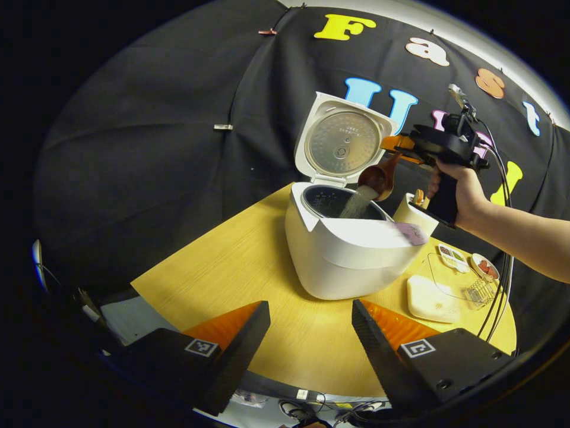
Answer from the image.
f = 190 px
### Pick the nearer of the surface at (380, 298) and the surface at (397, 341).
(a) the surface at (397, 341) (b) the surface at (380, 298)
a

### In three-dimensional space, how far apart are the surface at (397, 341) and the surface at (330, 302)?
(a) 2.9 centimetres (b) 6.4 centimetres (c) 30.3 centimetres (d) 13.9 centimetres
c

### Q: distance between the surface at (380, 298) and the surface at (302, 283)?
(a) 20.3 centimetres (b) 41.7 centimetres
a

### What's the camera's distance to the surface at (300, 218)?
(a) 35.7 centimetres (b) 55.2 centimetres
a

